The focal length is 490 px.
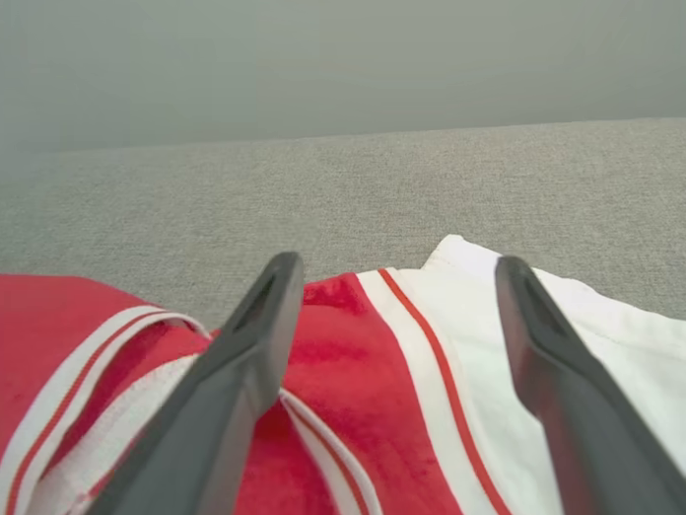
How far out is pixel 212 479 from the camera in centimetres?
6.6

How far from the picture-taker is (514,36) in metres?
0.489

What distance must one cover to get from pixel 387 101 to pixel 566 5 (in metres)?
0.218

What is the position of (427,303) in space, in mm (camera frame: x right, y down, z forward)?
(36, 19, 201)

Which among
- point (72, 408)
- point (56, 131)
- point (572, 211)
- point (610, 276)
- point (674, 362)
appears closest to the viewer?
point (72, 408)

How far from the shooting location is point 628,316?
200 millimetres

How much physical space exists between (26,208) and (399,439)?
0.316m

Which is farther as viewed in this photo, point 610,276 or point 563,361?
point 610,276

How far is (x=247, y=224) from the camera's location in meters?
0.291

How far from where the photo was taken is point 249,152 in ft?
1.259

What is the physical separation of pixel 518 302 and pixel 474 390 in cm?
9.2

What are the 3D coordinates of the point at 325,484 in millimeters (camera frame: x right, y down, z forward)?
(-5, 66, 145)

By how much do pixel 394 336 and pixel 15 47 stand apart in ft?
2.318

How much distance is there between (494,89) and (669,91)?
192mm

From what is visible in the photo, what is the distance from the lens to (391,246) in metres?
0.257

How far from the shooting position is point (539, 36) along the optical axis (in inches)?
19.05

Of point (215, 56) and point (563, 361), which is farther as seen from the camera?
point (215, 56)

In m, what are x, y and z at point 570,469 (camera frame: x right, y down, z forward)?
(0.033, 0.030, 0.068)

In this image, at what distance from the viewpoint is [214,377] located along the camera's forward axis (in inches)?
3.00

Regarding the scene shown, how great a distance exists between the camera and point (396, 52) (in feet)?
1.735

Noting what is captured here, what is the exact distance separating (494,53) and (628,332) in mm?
407

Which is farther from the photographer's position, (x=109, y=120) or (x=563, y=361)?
(x=109, y=120)

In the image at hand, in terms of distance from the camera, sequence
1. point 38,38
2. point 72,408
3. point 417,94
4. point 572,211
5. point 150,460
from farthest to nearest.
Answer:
point 38,38 > point 417,94 > point 572,211 > point 72,408 > point 150,460
